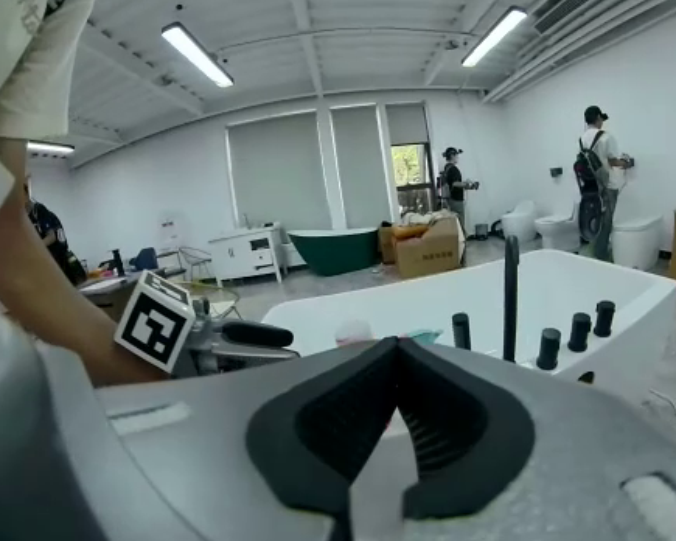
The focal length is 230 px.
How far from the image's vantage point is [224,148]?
3.490m

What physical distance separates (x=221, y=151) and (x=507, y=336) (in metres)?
4.364

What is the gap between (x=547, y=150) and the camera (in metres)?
2.172

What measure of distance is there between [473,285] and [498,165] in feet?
11.574

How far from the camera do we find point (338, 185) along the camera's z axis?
3.560 m

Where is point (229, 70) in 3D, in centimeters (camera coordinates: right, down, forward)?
(-151.8, -236.4, 230.3)

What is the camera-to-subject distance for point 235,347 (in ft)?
0.833

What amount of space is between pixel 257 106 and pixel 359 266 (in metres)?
3.032

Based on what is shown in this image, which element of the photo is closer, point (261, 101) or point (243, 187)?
point (261, 101)

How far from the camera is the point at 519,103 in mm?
2361

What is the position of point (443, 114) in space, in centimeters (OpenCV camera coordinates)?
(160.9, -251.2, 298.7)

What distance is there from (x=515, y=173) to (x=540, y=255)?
332.5 centimetres

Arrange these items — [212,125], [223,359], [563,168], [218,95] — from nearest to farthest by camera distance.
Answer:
[223,359] → [563,168] → [218,95] → [212,125]

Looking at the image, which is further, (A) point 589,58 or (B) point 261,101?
(B) point 261,101

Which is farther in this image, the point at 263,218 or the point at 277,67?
the point at 263,218

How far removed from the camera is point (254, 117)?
10.938 feet

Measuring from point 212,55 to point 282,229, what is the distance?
2.577 metres

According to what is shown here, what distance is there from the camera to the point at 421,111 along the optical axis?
10.232 feet

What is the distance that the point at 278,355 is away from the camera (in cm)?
26.6

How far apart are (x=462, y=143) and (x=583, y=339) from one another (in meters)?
3.815

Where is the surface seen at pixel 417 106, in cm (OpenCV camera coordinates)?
(118.9, -267.5, 310.3)

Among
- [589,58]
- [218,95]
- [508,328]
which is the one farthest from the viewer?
[218,95]

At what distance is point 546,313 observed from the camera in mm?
666
